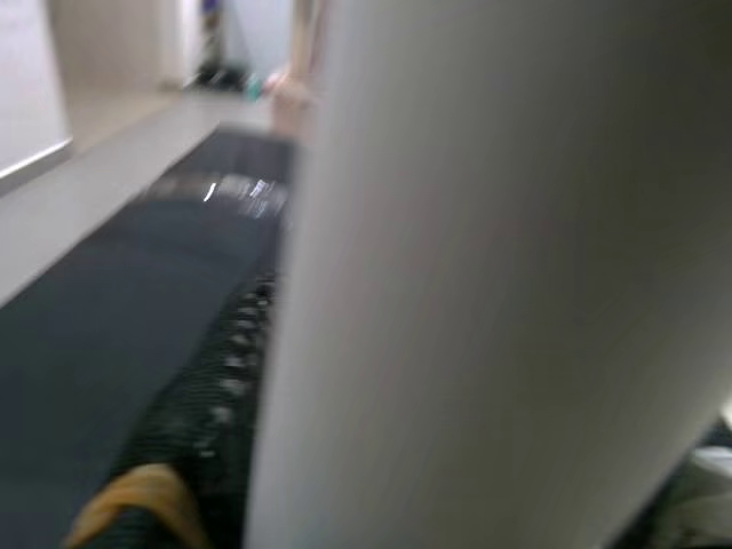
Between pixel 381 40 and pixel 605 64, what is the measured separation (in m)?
0.022

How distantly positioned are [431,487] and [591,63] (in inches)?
2.11

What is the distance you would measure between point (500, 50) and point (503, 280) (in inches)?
0.93

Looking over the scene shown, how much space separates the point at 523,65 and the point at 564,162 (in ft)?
0.035

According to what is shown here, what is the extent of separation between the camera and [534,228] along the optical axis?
4.8 centimetres

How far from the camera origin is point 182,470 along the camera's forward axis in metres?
0.062

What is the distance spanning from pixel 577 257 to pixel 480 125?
0.017 metres

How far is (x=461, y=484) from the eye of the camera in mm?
60

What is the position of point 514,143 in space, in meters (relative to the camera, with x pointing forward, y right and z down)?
(0.047, 0.015, -0.013)

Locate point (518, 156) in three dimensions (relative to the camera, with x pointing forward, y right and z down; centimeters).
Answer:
(4.7, 1.5, -1.1)

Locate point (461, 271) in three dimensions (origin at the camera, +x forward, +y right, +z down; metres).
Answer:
(0.051, 0.010, 0.000)

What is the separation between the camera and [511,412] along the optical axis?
0.054 m

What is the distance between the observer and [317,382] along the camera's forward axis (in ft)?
0.204

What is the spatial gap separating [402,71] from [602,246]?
27 millimetres

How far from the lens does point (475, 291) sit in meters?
0.051

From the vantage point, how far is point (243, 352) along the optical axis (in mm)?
69

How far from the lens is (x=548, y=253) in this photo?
0.159ft

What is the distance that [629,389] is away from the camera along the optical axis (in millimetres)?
52
